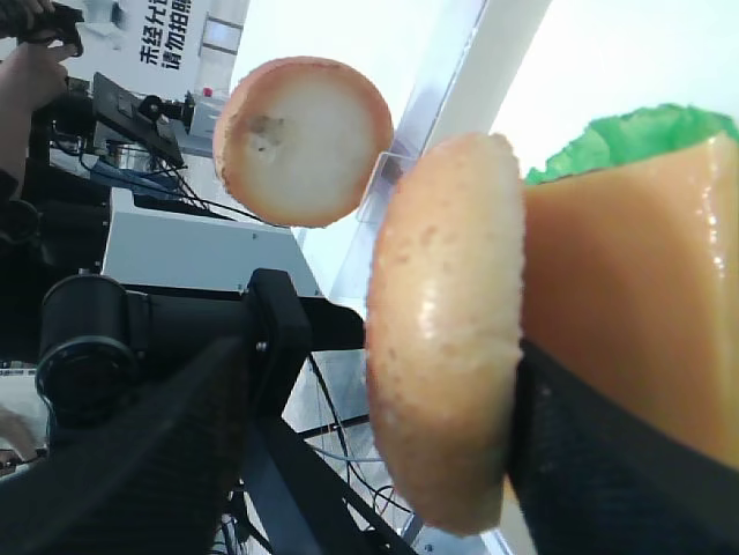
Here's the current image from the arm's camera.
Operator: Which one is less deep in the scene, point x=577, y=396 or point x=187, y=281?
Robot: point x=577, y=396
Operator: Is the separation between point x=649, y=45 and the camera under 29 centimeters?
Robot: Yes
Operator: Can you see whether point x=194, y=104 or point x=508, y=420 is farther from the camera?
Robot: point x=194, y=104
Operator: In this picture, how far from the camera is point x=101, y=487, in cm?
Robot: 6.6
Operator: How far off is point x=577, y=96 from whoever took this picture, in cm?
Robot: 21.9
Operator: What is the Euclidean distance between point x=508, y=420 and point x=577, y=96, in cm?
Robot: 15.6
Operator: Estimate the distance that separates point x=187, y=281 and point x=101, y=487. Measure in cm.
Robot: 95.8
